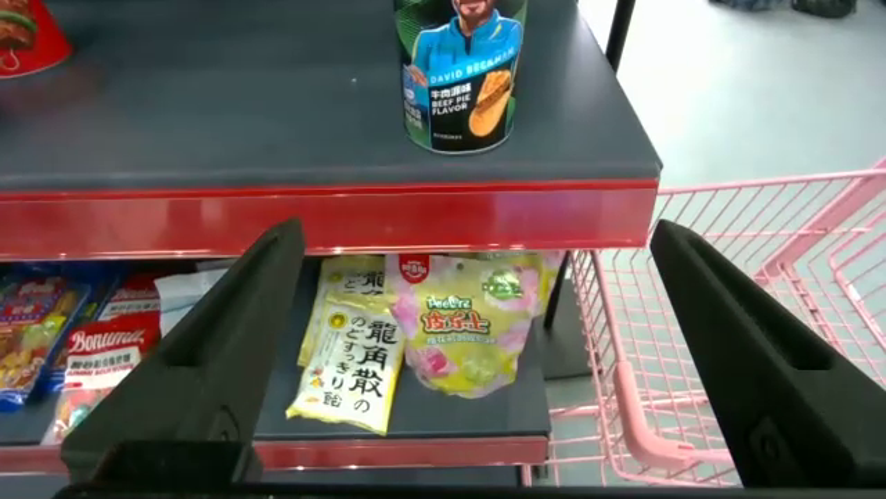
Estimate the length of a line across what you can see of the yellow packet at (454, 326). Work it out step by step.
Real span ~ 14.9 cm
Endpoints: (399, 323), (528, 330)
Span in the image = sqrt((528 - 399)**2 + (330 - 323)**2) = 129 px
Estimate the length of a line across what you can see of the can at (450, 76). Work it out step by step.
Real span ~ 6.0 cm
Endpoints: (402, 76), (515, 76)
Span in the image = 515 - 402 = 113 px
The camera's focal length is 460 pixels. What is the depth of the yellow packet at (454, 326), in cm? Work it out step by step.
Depth = focal length * real span / span in the image = 460 * 14.9 / 129 = 53.1 cm
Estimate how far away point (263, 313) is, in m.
0.10
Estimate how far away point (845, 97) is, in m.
1.99
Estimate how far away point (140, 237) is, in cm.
26.8
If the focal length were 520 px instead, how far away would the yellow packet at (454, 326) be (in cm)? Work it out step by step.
Depth = focal length * real span / span in the image = 520 * 14.9 / 129 = 60.1 cm
